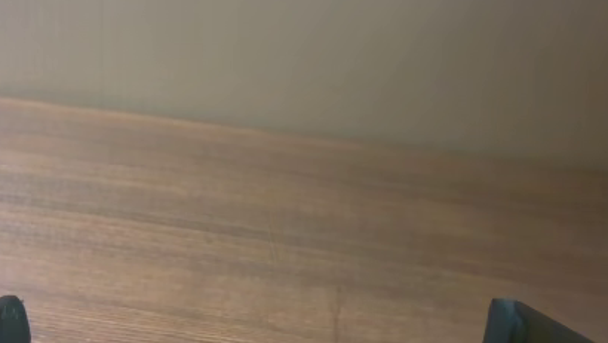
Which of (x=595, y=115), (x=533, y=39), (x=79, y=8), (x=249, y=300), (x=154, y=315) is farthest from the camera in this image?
(x=595, y=115)

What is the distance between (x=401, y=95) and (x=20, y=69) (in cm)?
50.8

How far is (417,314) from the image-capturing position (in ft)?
1.257

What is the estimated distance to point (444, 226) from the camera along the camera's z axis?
1.647 ft

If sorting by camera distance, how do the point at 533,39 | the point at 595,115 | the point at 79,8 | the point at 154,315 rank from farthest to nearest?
the point at 595,115
the point at 533,39
the point at 79,8
the point at 154,315

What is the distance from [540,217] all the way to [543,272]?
4.32 inches

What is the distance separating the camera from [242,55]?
60.9cm

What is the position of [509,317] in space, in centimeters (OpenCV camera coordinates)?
(3.8, 2.7, 9.3)

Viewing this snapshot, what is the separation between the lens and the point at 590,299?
1.431 ft

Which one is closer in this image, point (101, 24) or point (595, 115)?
point (101, 24)

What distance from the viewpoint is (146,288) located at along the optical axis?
0.354 meters

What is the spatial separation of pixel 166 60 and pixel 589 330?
525mm

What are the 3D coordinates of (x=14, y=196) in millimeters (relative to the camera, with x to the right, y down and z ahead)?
(-268, 24, 424)

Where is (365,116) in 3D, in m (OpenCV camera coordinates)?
(0.081, -0.074, 0.653)

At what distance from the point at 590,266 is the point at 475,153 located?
23.5cm

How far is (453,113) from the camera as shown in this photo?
0.656 meters

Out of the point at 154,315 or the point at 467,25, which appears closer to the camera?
the point at 154,315

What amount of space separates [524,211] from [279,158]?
279mm

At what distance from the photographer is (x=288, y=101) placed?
2.101 feet

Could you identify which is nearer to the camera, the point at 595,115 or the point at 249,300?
the point at 249,300

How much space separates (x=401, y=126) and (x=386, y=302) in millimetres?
326

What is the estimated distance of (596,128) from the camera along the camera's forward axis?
0.672m

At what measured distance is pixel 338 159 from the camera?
23.62 inches
